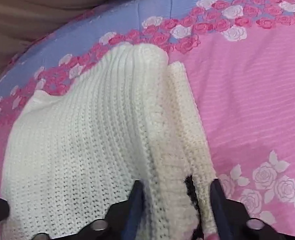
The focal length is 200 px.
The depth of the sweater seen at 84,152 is 15 centimetres.
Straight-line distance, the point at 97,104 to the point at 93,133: 3 centimetres.
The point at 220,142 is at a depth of 18 centimetres.
